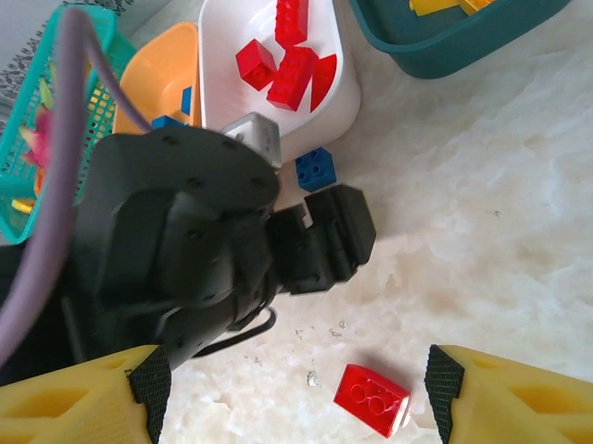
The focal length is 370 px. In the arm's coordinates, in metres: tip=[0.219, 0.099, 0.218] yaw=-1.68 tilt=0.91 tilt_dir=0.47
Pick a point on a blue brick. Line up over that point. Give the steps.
Blue brick: at (316, 171)
Going straight down, the gripper lands at: (464, 338)
Offset right in the picture ≈ -0.110 m
Offset up in the picture ≈ 0.151 m
Picture right, in the arm's axes = (cos(yaw), sin(yaw)) = (cos(-1.68), sin(-1.68)) = (-0.109, -0.994)
Picture up, in the arm's axes = (-sin(yaw), cos(yaw)) = (0.994, -0.109)
Move = offset right * picture right + offset up * picture up = -0.110 * (-0.109, -0.994) + 0.151 * (0.994, -0.109) = (0.162, 0.093) m
New position = tip + move = (0.219, 0.099) + (0.162, 0.093) = (0.381, 0.192) m
Distance to move = sqrt(0.162^2 + 0.093^2) = 0.187 m
Already lined up (within 0.02 m)? 0.187 >= 0.02, so no
